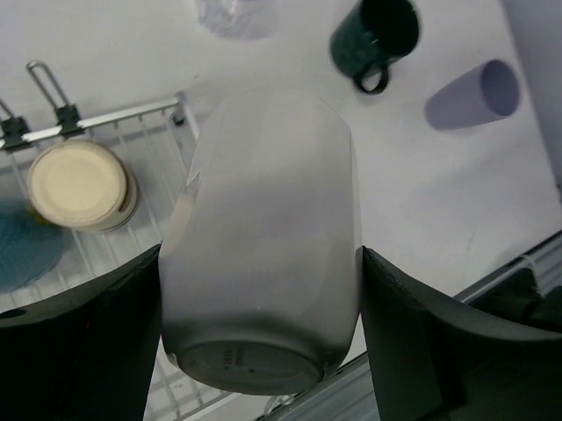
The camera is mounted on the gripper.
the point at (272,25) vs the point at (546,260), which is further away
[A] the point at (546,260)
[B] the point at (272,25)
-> [A]
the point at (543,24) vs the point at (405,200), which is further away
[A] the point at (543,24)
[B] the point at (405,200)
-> [A]
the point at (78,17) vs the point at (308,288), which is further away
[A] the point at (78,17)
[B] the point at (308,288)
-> [A]
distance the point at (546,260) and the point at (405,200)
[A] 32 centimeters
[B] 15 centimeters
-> [A]
